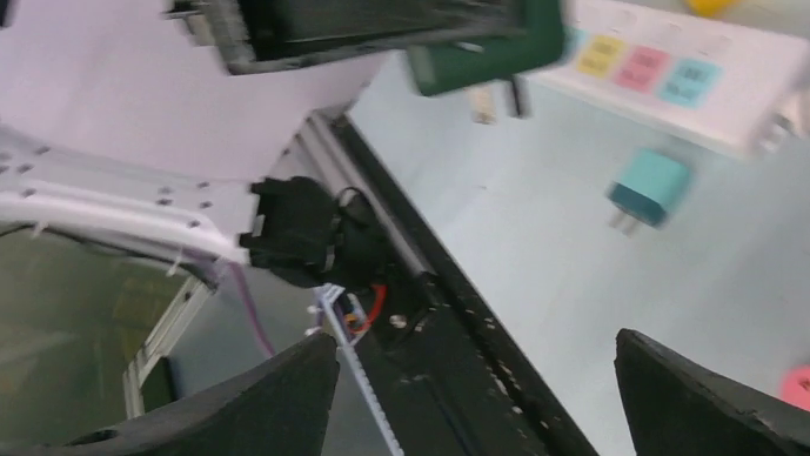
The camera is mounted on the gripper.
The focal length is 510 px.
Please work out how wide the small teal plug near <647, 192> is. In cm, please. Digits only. 4.4
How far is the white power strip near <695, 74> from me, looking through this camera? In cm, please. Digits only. 35.3
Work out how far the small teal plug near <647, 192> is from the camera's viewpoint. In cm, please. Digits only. 35.6
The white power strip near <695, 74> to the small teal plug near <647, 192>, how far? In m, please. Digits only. 0.089
